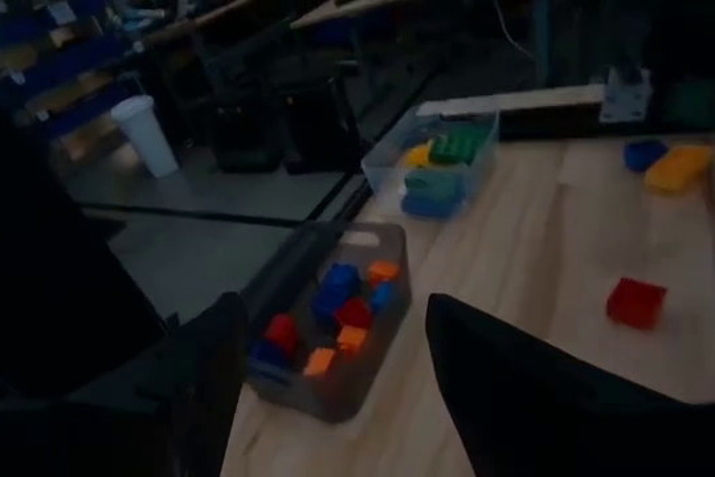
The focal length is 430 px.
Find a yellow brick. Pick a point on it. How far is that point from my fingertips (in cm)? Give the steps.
Where the fingertips would meet: at (344, 317), depth ≈ 11.0 cm
Yellow brick: at (682, 164), depth ≈ 46.2 cm
Forward = object depth - fingertip depth = 46.2 - 11.0 = 35.2 cm
Right of the fingertips ≈ 40.1 cm
Down from the fingertips ≈ -10.3 cm
Total distance = sqrt(forward^2 + right^2 + down^2) = sqrt(35.2^2 + 40.1^2 + (-10.3)^2) = 54.3 cm
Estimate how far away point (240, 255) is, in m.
2.223
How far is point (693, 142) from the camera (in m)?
0.514
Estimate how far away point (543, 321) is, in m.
0.389
